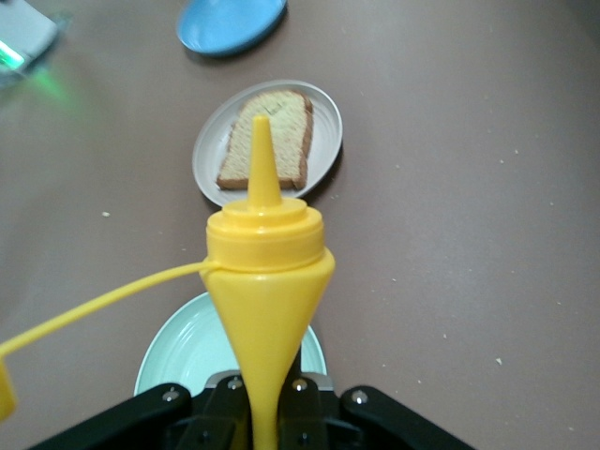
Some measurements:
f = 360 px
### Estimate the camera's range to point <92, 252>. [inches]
19 inches

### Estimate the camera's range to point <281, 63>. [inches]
22 inches

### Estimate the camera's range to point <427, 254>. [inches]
14 inches

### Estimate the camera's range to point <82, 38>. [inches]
30 inches

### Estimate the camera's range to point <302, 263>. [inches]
4 inches

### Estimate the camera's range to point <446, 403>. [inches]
12 inches

